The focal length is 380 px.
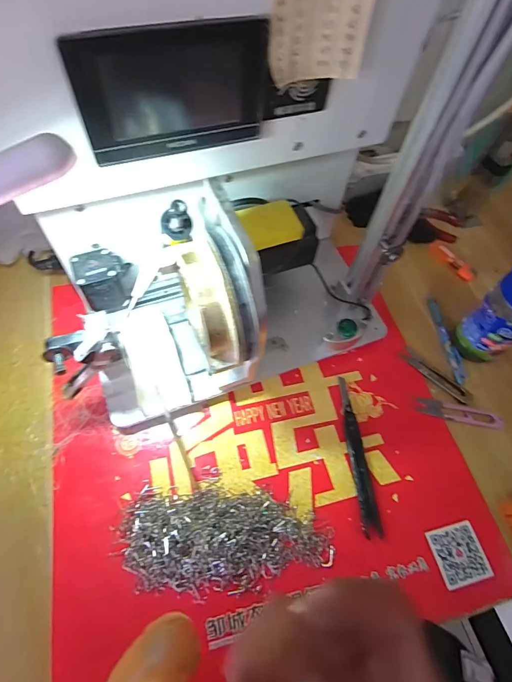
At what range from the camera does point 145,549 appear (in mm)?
361

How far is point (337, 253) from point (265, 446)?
29.5 centimetres

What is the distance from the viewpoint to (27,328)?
0.485m

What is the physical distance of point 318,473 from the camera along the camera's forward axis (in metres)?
0.416

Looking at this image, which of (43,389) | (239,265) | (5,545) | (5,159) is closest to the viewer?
(5,159)

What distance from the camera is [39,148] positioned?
0.191m

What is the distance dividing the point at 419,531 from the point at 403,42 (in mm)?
451

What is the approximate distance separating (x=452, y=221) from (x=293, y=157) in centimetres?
38.4

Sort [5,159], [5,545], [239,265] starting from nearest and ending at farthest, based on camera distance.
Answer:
[5,159], [239,265], [5,545]

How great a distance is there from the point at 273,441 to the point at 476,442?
237 millimetres

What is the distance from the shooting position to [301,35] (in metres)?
0.272

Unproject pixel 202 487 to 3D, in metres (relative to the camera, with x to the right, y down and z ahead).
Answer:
(-0.056, 0.155, 0.399)

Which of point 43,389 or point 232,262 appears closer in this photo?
point 232,262

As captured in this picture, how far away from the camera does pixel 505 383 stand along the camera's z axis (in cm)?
48.2

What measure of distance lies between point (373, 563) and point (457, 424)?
18.9cm

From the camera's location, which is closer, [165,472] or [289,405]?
[165,472]

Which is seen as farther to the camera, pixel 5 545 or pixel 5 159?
pixel 5 545

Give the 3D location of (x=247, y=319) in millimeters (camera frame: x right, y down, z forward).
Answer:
(-6, -16, 291)

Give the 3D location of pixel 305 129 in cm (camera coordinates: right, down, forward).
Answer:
(4.6, -19.5, 34.9)

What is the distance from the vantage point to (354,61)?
0.956 feet

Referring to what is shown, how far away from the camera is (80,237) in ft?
1.299

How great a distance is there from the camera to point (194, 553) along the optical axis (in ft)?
1.179

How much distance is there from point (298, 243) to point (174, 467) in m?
0.274
